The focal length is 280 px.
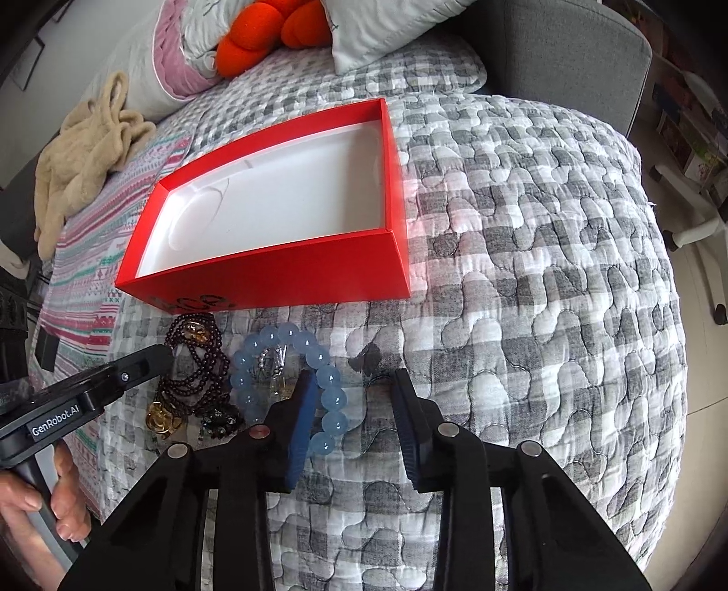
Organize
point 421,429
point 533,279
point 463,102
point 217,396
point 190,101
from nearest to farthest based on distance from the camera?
point 421,429
point 533,279
point 217,396
point 463,102
point 190,101

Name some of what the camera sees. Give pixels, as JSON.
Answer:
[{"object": "beige towel", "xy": [86, 154]}, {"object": "light blue bead bracelet", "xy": [291, 336]}, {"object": "dark red bead necklace", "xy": [199, 377]}]

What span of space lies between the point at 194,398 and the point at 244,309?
0.07 meters

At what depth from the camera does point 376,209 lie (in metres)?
0.11

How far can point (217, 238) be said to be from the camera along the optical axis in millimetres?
146

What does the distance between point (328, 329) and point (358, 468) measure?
71 millimetres

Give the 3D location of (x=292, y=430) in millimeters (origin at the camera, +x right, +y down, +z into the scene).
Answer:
(-19, 37, 77)

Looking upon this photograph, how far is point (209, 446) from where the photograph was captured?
0.14 meters

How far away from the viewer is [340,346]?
0.14 metres

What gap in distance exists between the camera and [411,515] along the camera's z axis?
0.10m

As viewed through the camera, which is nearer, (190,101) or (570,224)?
(570,224)

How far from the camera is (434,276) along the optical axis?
138mm

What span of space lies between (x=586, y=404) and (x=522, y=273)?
0.07 metres

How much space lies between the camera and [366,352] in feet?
0.44

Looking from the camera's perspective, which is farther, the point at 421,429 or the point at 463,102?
the point at 463,102

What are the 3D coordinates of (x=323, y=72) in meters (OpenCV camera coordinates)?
(-0.047, -0.345, 0.300)

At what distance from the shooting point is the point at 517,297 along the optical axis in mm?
121

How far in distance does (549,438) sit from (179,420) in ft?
0.70
